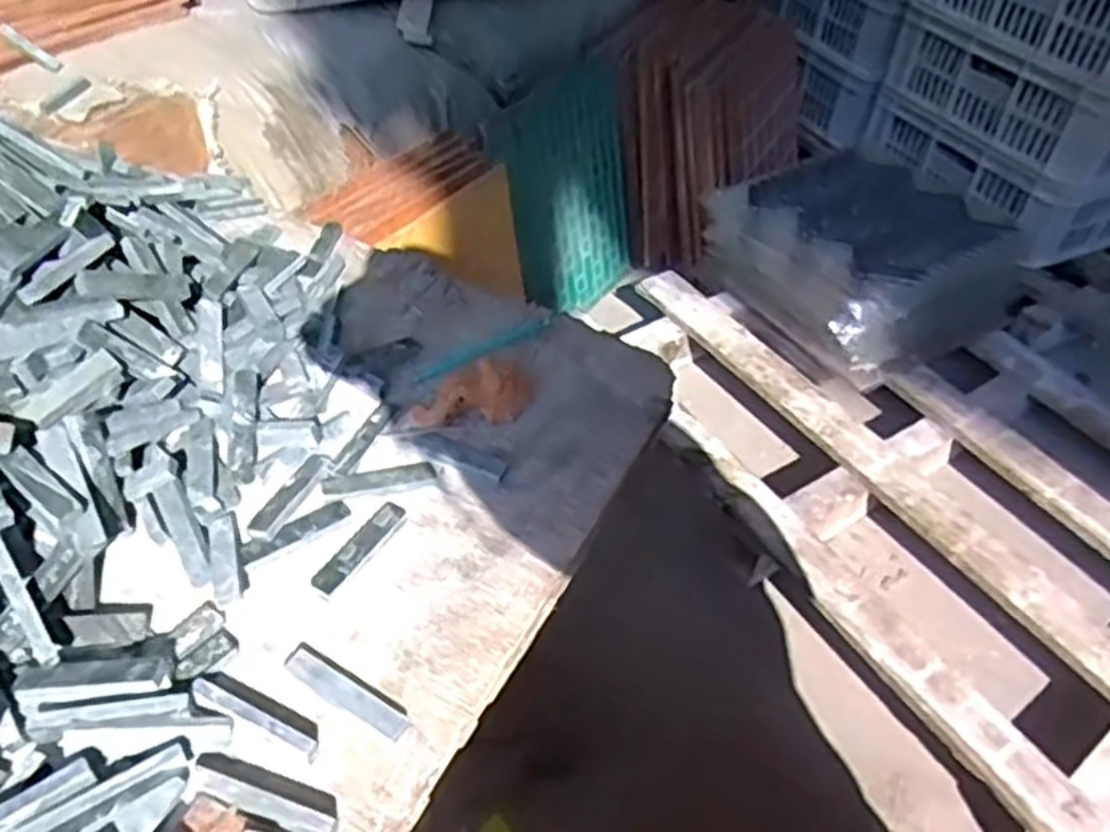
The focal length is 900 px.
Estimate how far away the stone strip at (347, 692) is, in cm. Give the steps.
Opposite edges: (289, 655), (405, 730)
Real size ~ 6.1 cm
Apparent size = sqrt((405 - 289)**2 + (730 - 655)**2) = 138 px
Distance from the camera = focal length * real size / apparent size = 900 * 6.1 / 138 = 39.8 cm
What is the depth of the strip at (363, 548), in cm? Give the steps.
Opposite edges: (400, 506), (317, 590)
Real size ~ 6.0 cm
Apparent size = sqrt((400 - 317)**2 + (590 - 506)**2) = 118 px
Distance from the camera = focal length * real size / apparent size = 900 * 6.0 / 118 = 45.8 cm
